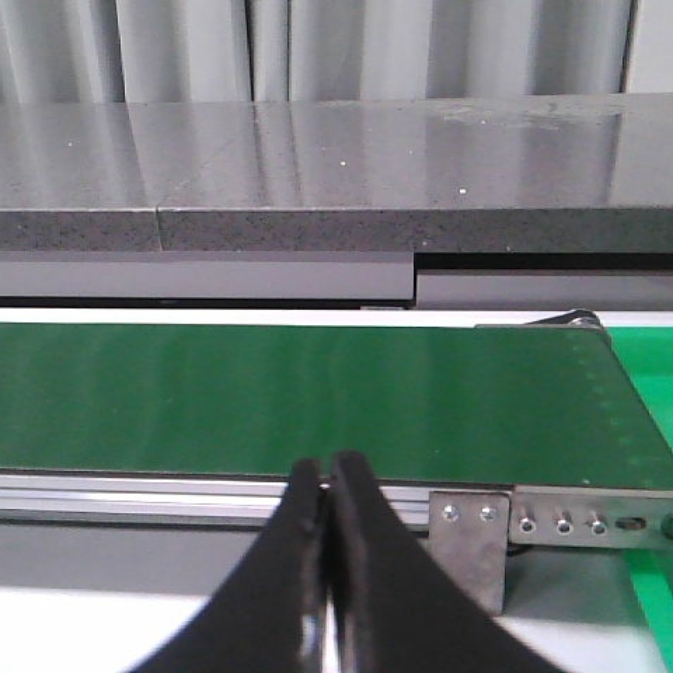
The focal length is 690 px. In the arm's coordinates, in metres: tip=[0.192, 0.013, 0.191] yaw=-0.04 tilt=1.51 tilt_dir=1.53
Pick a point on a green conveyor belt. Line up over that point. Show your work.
Green conveyor belt: pixel (230, 394)
Where the gripper would land: below the image
Error right in the image ≈ -0.056 m
Error up in the image ≈ 0.221 m
Image right, in the arm's axes = (cos(yaw), sin(yaw)) = (cos(-0.04), sin(-0.04)) = (0.999, -0.040)
Image up, in the arm's axes = (-sin(yaw), cos(yaw)) = (0.040, 0.999)
Move = error right * image right + error up * image up = -0.056 * (0.999, -0.040) + 0.221 * (0.040, 0.999) = (-0.047, 0.223) m
New position = tip + move = (0.192, 0.013) + (-0.047, 0.223) = (0.145, 0.236) m
Distance to move = sqrt((-0.047)^2 + 0.223^2) = 0.228 m
Lined up before moving (within 0.02 m)? 0.228 >= 0.02, so no
